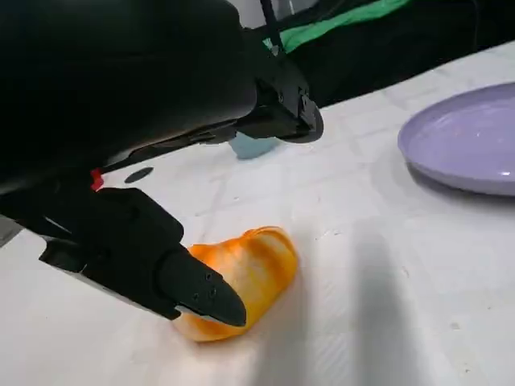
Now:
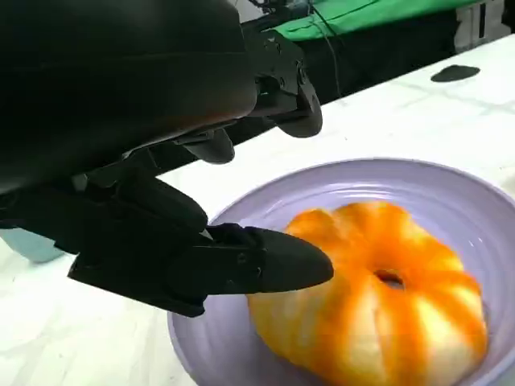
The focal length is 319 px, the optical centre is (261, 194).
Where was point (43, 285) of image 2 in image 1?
[263, 169]
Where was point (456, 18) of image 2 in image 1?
out of view
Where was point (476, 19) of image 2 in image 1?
out of view
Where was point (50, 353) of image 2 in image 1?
[301, 196]
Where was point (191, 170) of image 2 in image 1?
[353, 104]
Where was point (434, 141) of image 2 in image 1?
out of view
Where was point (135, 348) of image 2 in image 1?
[372, 191]
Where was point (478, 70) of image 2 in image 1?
out of view
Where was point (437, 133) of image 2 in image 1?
out of view
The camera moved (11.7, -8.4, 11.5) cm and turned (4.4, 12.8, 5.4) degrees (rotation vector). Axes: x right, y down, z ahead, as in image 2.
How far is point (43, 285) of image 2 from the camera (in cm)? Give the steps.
Match in image 1: (263, 169)
Lens distortion: small
Corrected for the turn = (263, 169) rotated by (-4.4, -12.8, -5.4) degrees = (190, 197)
Parallax in x = 190 − 43 = 147 px
Pixels from centre = 190 − 261 = -71 px
Depth = (focal length × move right − pixels from centre × move ahead) / parallax = (319 × 11.7 − (-71) × 11.5) / 147 = (3732.3 − (-816.5)) / 147 = 4548.8 / 147 = 30.9 cm
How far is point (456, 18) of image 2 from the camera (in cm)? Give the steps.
Match in image 1: out of view, so can't triangulate
Depth by eye ≈ 68.8 cm
